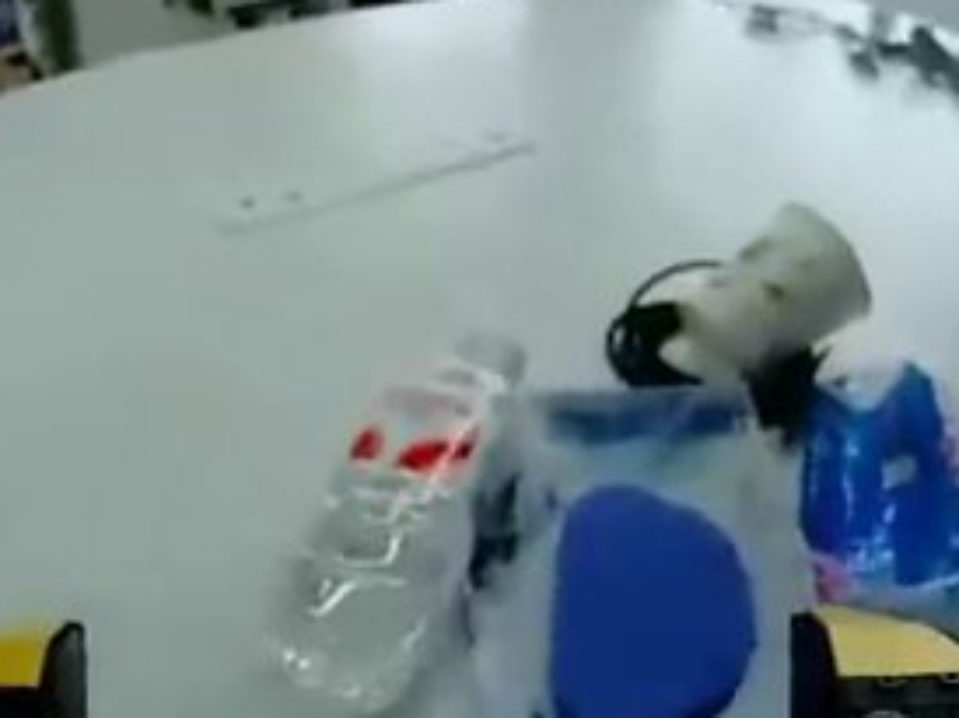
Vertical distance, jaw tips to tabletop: 126 millimeters
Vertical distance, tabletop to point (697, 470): 15 millimeters
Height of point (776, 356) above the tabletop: 31 millimeters
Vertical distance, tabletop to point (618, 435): 16 millimeters
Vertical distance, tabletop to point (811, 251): 77 millimeters
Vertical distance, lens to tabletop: 238 millimeters
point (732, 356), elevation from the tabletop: 32 millimeters
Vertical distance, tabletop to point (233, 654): 0 millimeters
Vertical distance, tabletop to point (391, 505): 53 millimeters
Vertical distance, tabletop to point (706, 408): 27 millimeters
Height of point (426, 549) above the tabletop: 44 millimeters
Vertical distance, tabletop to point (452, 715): 0 millimeters
